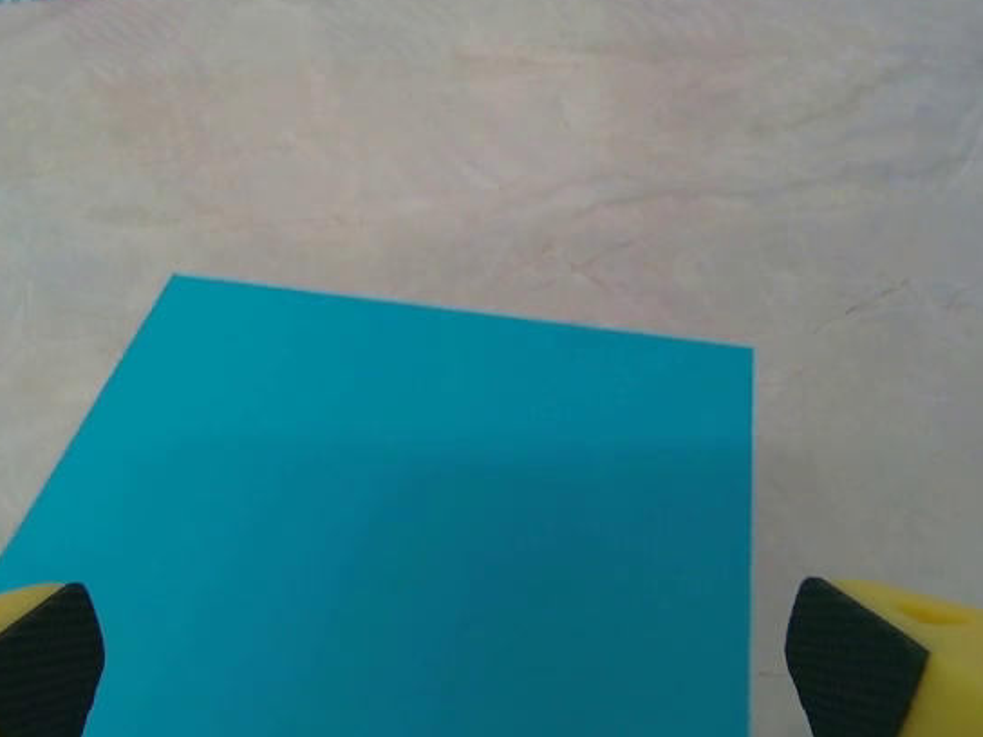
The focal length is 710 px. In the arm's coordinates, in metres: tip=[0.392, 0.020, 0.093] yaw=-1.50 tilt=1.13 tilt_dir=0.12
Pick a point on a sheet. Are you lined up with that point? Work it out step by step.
Sheet: at (405, 530)
Spot straight below the gripper: (484, 735)
Offset right in the image ≈ -0.018 m
Offset up in the image ≈ 0.048 m
Image right, in the arm's axes = (cos(yaw), sin(yaw)) = (cos(-1.50), sin(-1.50)) = (0.071, -0.997)
Image up, in the arm's axes = (-sin(yaw), cos(yaw)) = (0.997, 0.071)
Move = offset right * image right + offset up * image up = -0.018 * (0.071, -0.997) + 0.048 * (0.997, 0.071) = (0.047, 0.021) m
Target = tip + move = (0.392, 0.020) + (0.047, 0.021) = (0.439, 0.041) m
Distance to move = sqrt(0.047^2 + 0.021^2) = 0.051 m
Lined up (within 0.02 m)? 0.051 >= 0.02, so no
